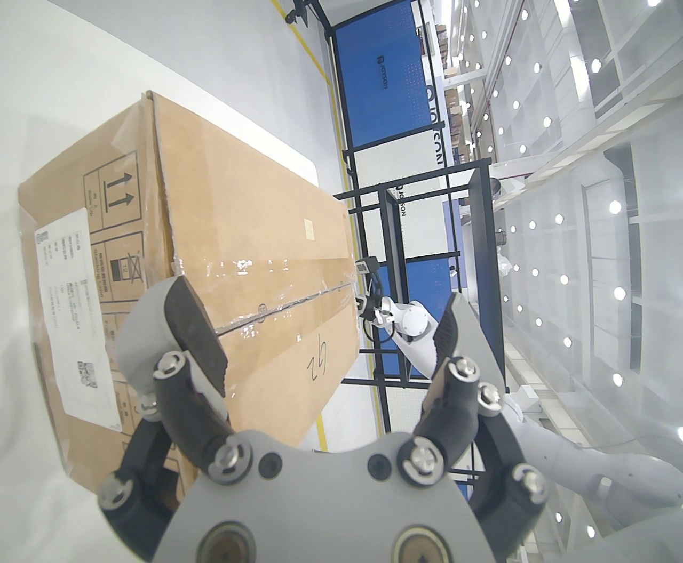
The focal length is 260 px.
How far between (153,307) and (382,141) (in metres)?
3.307

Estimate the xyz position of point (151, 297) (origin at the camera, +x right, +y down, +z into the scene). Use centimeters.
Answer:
(-6.2, 0.4, 8.9)

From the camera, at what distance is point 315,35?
2525 mm

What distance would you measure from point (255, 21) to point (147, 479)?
2376 mm

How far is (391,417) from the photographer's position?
3.232 meters

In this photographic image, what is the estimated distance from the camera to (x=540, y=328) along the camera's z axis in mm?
4394

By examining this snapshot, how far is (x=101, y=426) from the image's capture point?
147 mm

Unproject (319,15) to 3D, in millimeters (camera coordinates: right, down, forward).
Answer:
(-70, -2948, 2587)

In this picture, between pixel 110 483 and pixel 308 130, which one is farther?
pixel 308 130

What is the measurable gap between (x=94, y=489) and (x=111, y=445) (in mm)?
63

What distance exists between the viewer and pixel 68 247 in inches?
5.55

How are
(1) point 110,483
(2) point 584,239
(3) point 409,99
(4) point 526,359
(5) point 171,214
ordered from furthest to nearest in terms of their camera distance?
(4) point 526,359 > (2) point 584,239 > (3) point 409,99 > (5) point 171,214 > (1) point 110,483

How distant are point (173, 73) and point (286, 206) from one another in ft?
0.881

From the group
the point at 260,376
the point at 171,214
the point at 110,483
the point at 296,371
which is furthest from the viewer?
the point at 296,371

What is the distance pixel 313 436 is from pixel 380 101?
3.374 metres

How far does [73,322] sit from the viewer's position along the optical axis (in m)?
0.147

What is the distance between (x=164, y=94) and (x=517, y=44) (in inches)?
223.10

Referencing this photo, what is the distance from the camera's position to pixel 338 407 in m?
2.187

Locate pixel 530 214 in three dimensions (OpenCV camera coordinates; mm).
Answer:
(3711, -1312, 4483)

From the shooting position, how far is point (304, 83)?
86.06 inches

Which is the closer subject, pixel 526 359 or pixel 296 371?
pixel 296 371

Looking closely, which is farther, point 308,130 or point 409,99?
point 409,99

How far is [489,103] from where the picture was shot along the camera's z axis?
14.085ft
